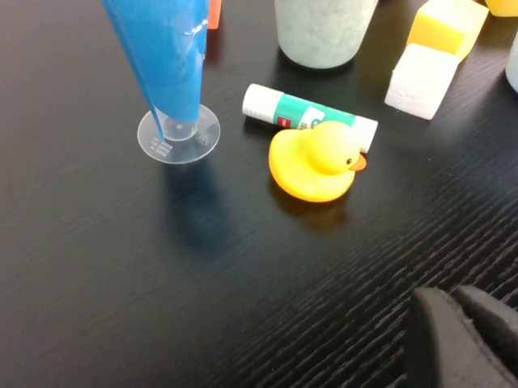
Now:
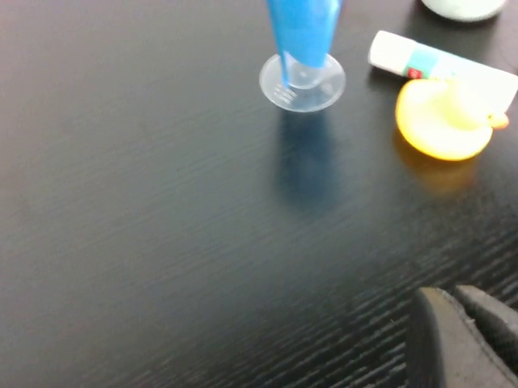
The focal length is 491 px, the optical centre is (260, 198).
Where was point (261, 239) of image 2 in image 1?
[140, 299]
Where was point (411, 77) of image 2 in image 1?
[281, 125]
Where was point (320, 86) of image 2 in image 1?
[197, 138]
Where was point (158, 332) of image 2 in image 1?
out of view
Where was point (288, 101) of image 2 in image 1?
[166, 154]
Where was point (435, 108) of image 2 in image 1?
[301, 156]
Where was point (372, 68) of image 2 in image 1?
[247, 117]
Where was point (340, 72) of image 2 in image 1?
[216, 122]
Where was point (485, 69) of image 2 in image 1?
[344, 116]
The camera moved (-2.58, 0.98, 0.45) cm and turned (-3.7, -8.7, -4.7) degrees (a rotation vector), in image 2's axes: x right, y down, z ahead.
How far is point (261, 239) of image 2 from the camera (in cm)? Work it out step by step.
In image 1: (140, 299)
Lens distortion: small
With the camera's turn undone = (140, 299) rotated by (3.7, 8.7, 4.7) degrees = (211, 257)
Shift in x = 211 - 261 = -50 px
Pixels from centre = 211 - 260 = -49 px
Depth = (focal length * move right - pixels from centre * move ahead) / shift = (491 * (-2.58) - (-49) * 0.45) / (-50) = (-1266.78 - (-22.05)) / (-50) = -1244.73 / (-50) = 24.9 cm
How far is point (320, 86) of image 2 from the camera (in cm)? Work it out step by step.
In image 1: (197, 138)
Lens distortion: small
With the camera's turn undone = (197, 138) rotated by (3.7, 8.7, 4.7) degrees = (278, 104)
Shift in x = 278 - 320 = -42 px
Pixels from centre = 278 - 260 = 18 px
Depth = (focal length * move right - pixels from centre * move ahead) / shift = (491 * (-2.58) - 18 * 0.45) / (-42) = (-1266.78 - 8.1) / (-42) = -1274.88 / (-42) = 30.4 cm
